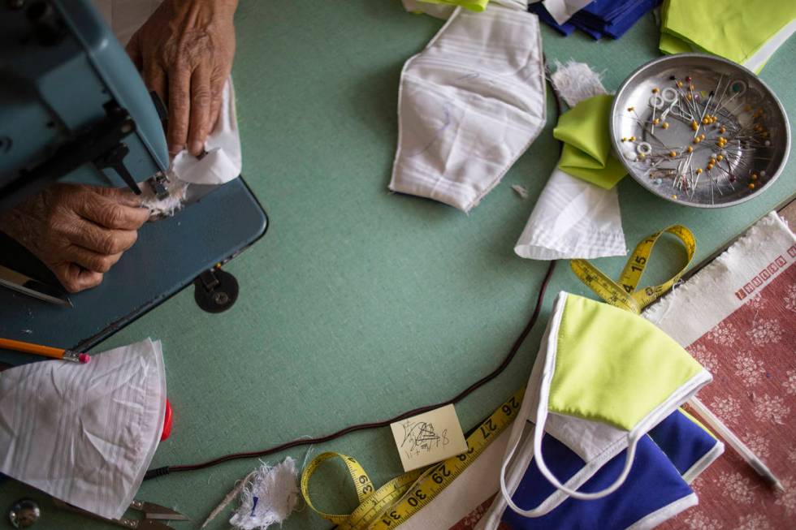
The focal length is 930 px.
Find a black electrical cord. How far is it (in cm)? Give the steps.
Location: (400, 416)
Edges: (144, 478), (553, 267)
Size in pixels = √((553 - 144)² + (478 - 267)²) = 460 px
True size ≈ 42.2 cm
Depth = focal length × true size / size in pixels = 930 × 42.2 / 460 = 85.3 cm
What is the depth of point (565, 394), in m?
0.80
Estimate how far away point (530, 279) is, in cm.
88.9
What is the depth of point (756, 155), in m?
0.90
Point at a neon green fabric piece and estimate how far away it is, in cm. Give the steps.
Location: (614, 364)
Edges: (547, 353), (687, 381)
Size in pixels = √((687 - 547)² + (381 - 353)²) = 143 px
True size ≈ 12.4 cm
Depth = focal length × true size / size in pixels = 930 × 12.4 / 143 = 80.6 cm
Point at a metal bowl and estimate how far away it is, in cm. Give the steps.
Location: (699, 130)
Edges: (613, 104), (787, 157)
Size in pixels = √((787 - 613)² + (157 - 104)²) = 182 px
True size ≈ 17.7 cm
Depth = focal length × true size / size in pixels = 930 × 17.7 / 182 = 90.4 cm
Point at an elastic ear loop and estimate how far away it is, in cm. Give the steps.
Location: (546, 469)
Edges: (512, 446), (624, 482)
Size in pixels = √((624 - 512)² + (482 - 446)²) = 118 px
True size ≈ 9.9 cm
Depth = focal length × true size / size in pixels = 930 × 9.9 / 118 = 78.0 cm
